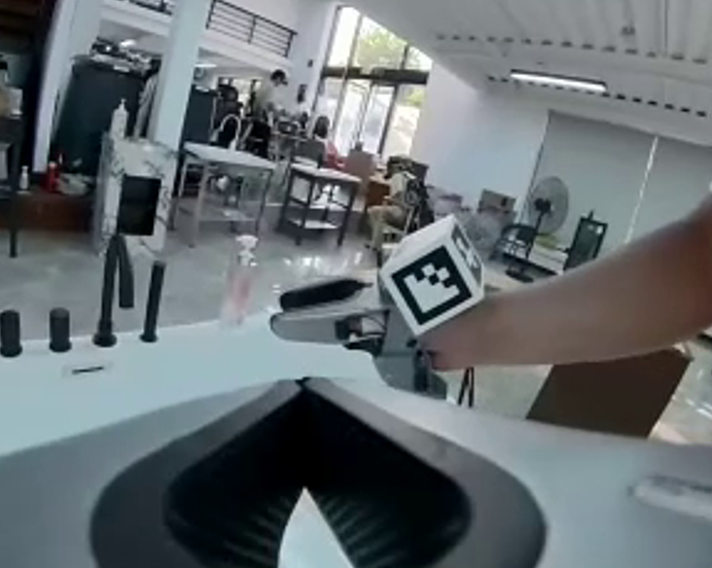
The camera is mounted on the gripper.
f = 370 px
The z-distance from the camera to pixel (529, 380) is 253 centimetres.
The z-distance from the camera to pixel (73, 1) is 177 centimetres.
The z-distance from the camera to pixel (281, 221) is 397 centimetres.
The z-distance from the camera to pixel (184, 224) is 318 centimetres.
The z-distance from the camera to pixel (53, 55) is 185 centimetres.
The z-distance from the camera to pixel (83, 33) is 250 centimetres.
